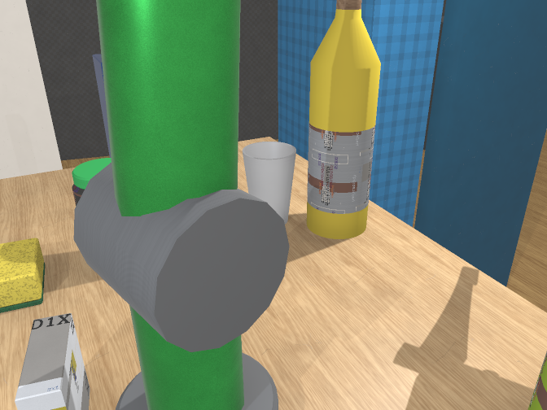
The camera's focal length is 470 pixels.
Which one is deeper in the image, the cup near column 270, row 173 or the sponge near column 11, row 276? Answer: the cup
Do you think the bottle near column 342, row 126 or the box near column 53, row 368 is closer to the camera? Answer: the box
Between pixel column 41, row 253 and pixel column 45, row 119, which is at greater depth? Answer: pixel column 45, row 119
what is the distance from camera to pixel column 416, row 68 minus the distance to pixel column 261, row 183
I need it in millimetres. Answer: 662 millimetres
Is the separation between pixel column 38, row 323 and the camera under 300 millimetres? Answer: no
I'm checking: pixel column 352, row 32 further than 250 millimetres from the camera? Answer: yes
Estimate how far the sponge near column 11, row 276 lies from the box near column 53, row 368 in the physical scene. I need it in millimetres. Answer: 222 millimetres
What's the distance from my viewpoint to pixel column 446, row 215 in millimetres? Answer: 1543 millimetres
